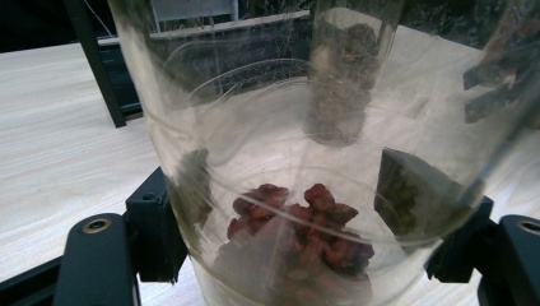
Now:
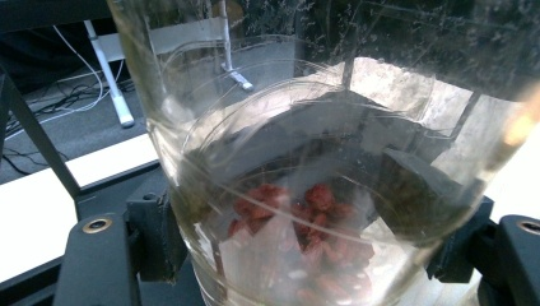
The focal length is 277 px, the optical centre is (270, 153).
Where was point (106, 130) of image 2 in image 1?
hidden
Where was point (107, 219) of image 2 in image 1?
on the gripper
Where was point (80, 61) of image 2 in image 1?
[98, 24]
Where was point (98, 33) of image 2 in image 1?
out of view
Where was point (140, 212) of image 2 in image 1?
on the gripper
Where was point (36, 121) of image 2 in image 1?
out of view
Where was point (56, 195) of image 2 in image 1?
[82, 55]
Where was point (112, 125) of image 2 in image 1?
[123, 83]
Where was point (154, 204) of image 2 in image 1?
on the gripper
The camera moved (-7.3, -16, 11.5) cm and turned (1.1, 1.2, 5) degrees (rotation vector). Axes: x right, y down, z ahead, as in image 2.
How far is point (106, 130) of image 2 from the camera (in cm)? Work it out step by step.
Same point in image 1: hidden, so can't triangulate
Depth ≈ 156.4 cm
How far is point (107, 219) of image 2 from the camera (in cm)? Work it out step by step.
Same point in image 1: it moves with the camera, so can't triangulate
Depth ≈ 6.6 cm
